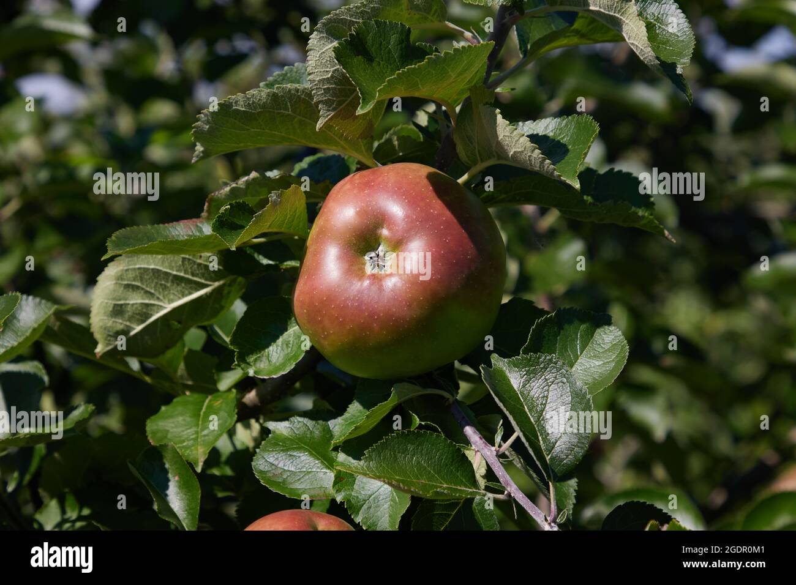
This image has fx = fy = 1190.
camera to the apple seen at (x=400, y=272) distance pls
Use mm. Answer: 436 mm
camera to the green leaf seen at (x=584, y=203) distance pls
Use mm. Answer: 471 mm
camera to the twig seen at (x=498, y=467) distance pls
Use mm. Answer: 428 mm
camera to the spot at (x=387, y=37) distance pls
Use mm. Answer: 430 mm
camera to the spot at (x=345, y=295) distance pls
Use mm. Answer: 437 mm
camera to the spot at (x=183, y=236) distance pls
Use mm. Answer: 470 mm
